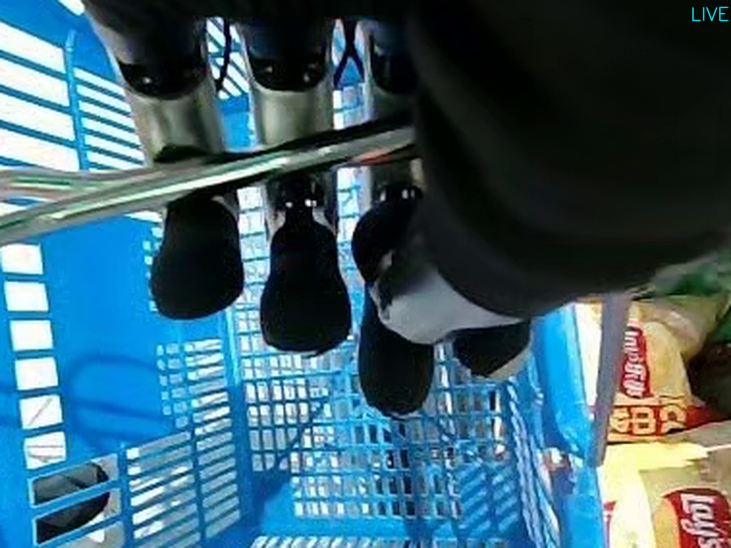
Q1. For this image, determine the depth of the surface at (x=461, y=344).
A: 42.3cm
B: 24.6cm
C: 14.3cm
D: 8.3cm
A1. C: 14.3cm

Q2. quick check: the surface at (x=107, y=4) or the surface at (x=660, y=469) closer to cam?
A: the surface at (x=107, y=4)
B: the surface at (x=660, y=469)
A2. A: the surface at (x=107, y=4)

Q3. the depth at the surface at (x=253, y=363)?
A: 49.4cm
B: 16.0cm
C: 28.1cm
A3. A: 49.4cm

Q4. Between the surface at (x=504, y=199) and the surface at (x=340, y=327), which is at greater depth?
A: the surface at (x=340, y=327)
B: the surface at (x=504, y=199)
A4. A: the surface at (x=340, y=327)

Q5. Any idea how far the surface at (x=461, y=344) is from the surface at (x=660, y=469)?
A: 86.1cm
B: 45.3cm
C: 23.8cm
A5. B: 45.3cm

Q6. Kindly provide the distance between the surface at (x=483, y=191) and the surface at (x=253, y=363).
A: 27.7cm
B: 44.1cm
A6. B: 44.1cm

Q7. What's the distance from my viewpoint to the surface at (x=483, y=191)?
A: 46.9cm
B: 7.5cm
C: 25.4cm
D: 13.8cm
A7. B: 7.5cm

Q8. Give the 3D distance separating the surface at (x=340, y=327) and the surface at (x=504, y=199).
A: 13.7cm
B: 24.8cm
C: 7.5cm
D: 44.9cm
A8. C: 7.5cm

